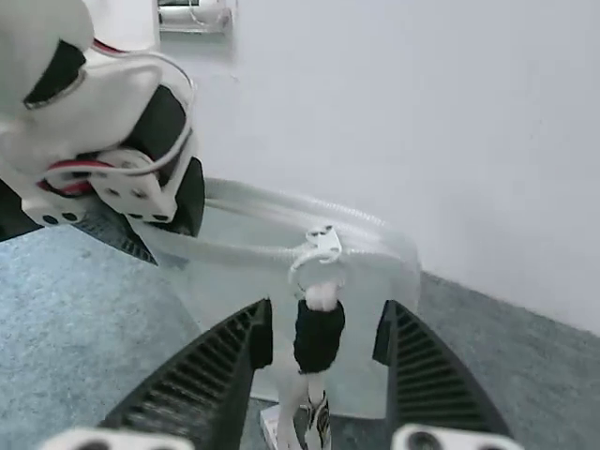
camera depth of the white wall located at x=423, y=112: 0.431 m
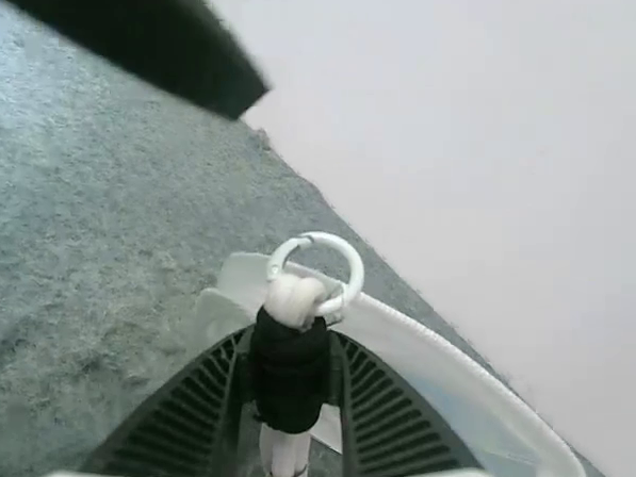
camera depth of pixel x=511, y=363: 0.483 m
